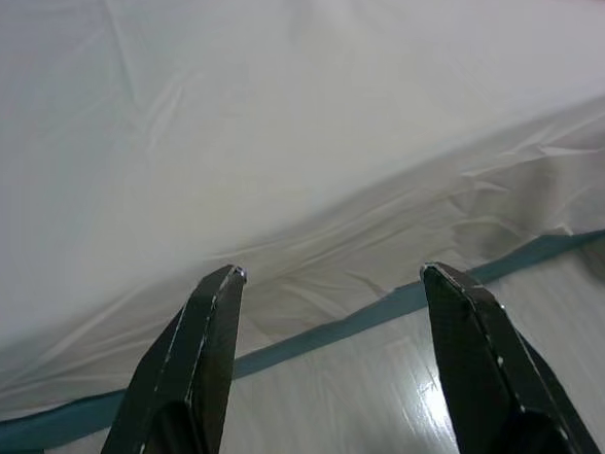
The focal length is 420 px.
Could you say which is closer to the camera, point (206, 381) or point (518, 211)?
point (206, 381)

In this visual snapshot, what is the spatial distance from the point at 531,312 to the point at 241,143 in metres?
0.581

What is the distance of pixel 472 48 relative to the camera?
1.259ft

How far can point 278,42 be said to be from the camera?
432 millimetres

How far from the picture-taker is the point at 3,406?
1.404ft

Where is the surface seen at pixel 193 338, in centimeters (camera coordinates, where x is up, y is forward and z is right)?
(-2.1, 7.6, -2.0)

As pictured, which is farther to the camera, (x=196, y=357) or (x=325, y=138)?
(x=325, y=138)

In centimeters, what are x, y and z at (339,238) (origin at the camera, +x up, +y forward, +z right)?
(-1.0, 37.0, 3.3)

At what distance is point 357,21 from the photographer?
422 millimetres

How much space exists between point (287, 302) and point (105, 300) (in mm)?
174

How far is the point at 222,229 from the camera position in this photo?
0.358 metres

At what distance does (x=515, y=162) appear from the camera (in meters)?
0.365

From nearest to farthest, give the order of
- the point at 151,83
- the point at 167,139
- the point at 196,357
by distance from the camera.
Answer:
the point at 196,357 → the point at 167,139 → the point at 151,83

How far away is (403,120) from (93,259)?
308 mm

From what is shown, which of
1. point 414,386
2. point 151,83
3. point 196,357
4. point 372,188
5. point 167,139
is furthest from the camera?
point 414,386

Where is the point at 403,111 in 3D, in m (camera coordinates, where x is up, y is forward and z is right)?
(0.104, 0.369, 0.091)

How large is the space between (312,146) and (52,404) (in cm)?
41.7

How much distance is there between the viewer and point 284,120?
389 mm

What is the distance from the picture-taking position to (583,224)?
1.581 feet

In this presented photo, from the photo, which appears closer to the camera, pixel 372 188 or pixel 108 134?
pixel 372 188

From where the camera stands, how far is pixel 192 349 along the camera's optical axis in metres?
0.074

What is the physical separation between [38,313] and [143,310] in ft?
0.303

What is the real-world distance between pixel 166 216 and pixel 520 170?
327 millimetres
